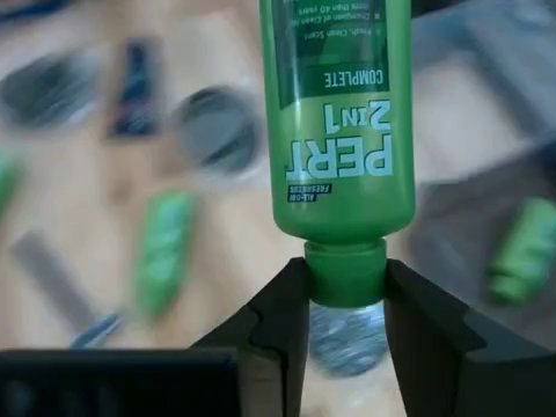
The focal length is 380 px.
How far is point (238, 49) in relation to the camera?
0.434 meters

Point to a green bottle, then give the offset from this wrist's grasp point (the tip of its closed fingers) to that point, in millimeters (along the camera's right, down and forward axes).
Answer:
(336, 116), offset (-7, -40, -26)

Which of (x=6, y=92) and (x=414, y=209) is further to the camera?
(x=6, y=92)

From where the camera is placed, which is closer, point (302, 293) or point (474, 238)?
point (302, 293)

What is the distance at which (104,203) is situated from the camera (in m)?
0.360

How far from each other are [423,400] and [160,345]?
0.274 metres

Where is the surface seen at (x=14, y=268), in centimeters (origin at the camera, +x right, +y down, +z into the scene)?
(-22.3, 5.1, 33.7)

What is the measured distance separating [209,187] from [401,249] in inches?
7.37

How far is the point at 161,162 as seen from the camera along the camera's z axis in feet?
1.230

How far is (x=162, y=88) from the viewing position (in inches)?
16.24

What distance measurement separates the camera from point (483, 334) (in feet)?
0.197

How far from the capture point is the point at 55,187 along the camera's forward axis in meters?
0.368

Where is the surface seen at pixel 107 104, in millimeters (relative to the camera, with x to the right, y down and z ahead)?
(-177, -108, 406)

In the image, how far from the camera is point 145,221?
1.152ft

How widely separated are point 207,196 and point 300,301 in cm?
28.9

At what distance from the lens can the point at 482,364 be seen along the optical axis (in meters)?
0.051

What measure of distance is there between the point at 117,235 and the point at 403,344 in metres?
0.314

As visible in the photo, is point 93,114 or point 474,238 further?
point 93,114
